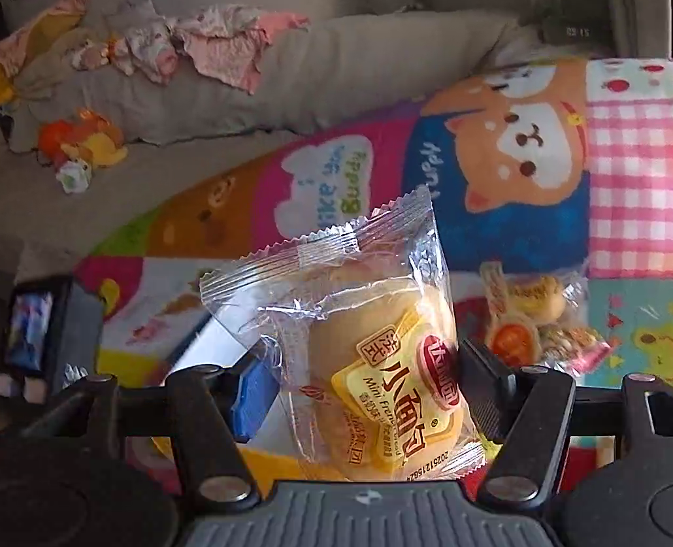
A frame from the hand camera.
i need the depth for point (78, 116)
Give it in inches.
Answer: 61.9in
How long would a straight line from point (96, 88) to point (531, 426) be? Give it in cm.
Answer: 193.2cm
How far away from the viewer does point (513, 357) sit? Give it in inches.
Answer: 15.0in
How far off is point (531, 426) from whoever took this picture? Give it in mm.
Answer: 73mm
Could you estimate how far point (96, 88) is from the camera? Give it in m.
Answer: 1.598m
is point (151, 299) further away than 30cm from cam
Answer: yep
